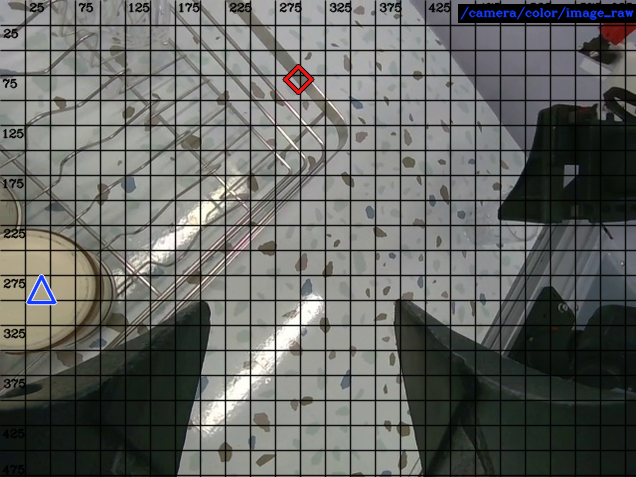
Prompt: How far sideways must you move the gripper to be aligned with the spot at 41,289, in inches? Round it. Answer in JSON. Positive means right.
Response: {"right_in": -6}

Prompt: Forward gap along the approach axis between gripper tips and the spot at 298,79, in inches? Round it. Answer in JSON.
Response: {"value_in": 9}

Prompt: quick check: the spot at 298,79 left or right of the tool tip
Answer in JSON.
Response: {"value": "left"}

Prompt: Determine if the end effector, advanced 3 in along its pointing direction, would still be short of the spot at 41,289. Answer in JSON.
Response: {"value": false}

